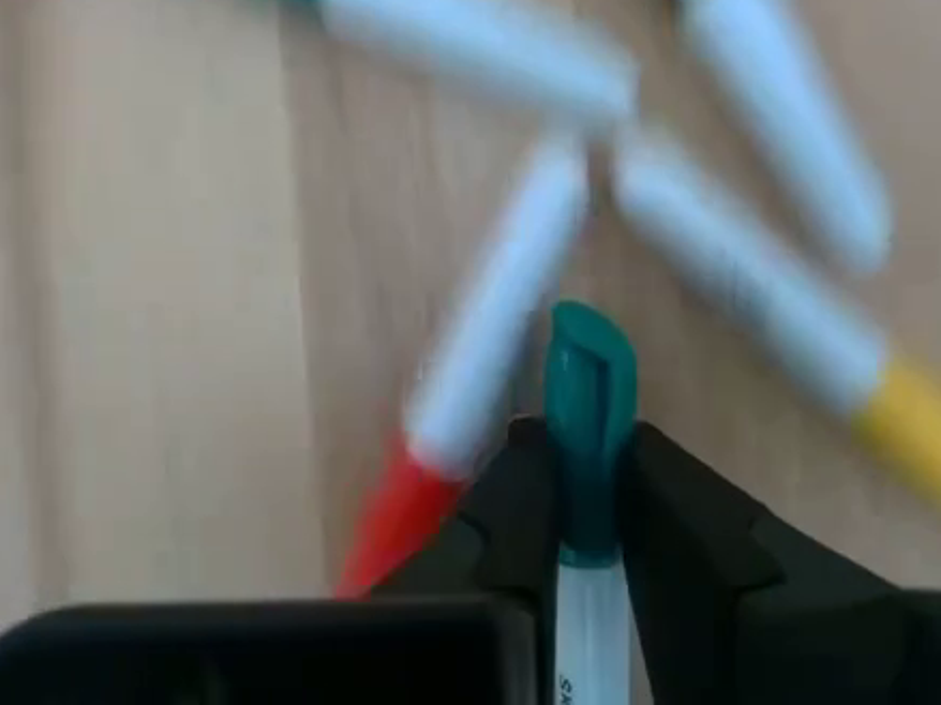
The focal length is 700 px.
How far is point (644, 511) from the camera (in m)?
0.08
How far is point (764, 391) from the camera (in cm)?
11.4
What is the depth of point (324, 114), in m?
0.11
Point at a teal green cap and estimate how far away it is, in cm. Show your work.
Pixel: (590, 361)
Edges: (590, 309), (590, 564)
Size in pixels = 564 - 309 = 255 px
True size ~ 3.5 cm
Distance from the camera = focal length * true size / size in pixels = 700 * 3.5 / 255 = 9.6 cm
